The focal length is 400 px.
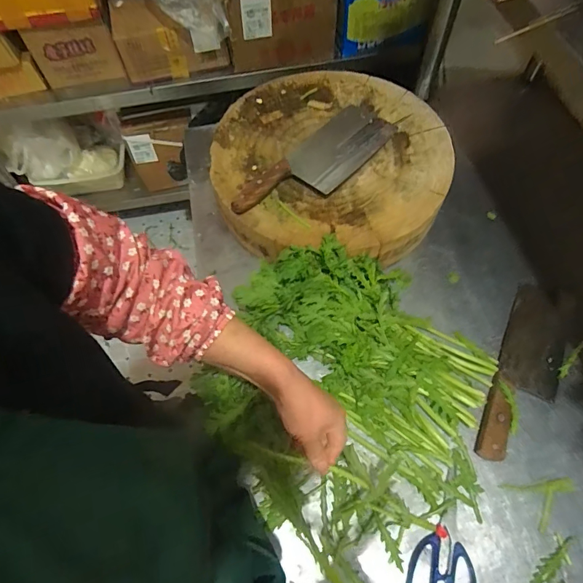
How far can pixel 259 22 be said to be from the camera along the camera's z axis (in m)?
1.030

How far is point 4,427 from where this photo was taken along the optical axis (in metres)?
0.187

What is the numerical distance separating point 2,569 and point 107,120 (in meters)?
1.544

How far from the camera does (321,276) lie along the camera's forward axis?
0.575m

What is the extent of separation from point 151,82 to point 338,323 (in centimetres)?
98.6

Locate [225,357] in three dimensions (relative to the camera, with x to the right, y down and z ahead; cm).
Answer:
(-6.8, 6.8, 41.1)

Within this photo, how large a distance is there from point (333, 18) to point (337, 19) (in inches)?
0.59

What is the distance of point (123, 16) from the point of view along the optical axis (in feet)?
3.389

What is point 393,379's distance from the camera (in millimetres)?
561

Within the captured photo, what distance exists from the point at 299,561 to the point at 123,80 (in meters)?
1.245

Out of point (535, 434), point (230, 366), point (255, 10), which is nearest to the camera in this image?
point (230, 366)

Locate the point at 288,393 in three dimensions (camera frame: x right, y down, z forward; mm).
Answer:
(-3, 108, 420)

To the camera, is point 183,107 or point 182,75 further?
point 183,107

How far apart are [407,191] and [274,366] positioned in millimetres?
384

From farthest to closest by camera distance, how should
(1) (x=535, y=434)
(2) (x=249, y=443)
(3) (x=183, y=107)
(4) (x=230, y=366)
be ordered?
1. (3) (x=183, y=107)
2. (1) (x=535, y=434)
3. (2) (x=249, y=443)
4. (4) (x=230, y=366)

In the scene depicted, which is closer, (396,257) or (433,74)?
(396,257)

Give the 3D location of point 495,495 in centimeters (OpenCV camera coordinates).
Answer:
(26.4, 26.3, 51.2)

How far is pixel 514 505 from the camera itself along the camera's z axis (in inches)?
20.00

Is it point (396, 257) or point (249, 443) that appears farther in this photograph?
point (396, 257)

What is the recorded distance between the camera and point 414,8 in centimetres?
107.7

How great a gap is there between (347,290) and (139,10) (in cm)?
96.5

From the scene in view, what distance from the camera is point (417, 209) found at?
61.4 cm

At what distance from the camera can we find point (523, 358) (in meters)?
0.582
